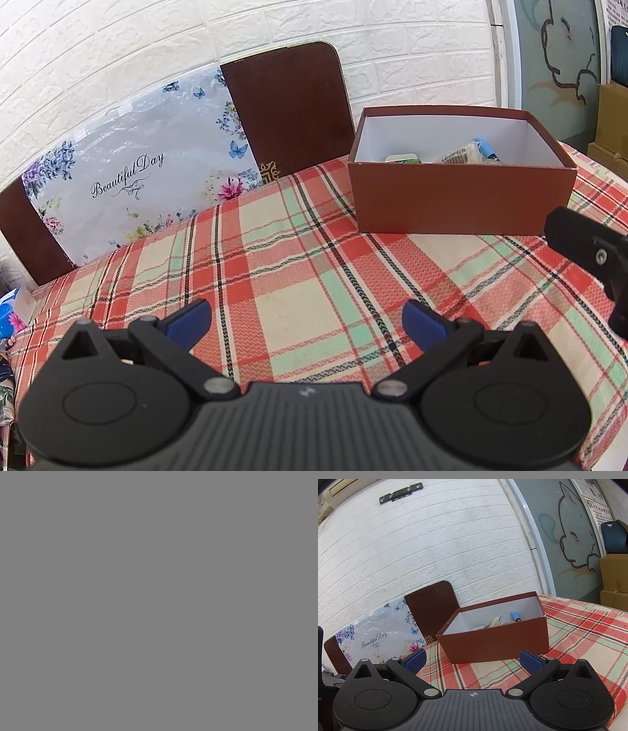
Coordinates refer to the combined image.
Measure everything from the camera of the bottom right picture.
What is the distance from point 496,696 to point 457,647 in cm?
32.1

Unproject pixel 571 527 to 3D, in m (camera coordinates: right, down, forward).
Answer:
(0.707, -0.649, 0.720)

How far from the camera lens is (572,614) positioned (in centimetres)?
38.8

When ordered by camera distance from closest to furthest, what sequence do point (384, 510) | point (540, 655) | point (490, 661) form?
point (540, 655), point (490, 661), point (384, 510)

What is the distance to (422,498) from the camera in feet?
1.606

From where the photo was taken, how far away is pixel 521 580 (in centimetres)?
70.8

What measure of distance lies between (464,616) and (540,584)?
497mm

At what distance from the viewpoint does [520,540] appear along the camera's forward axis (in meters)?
0.664

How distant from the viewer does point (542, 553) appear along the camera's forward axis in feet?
2.197

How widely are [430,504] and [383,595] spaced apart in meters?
0.480

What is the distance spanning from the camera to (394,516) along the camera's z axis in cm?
47.6

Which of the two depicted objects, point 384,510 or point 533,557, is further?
point 533,557

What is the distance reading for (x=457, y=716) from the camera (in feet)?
0.129

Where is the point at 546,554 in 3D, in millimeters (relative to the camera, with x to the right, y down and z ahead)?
(397, -342, 678)

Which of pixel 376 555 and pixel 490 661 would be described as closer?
pixel 490 661

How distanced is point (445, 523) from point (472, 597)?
1.226ft

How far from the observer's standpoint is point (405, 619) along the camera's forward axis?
0.569 metres
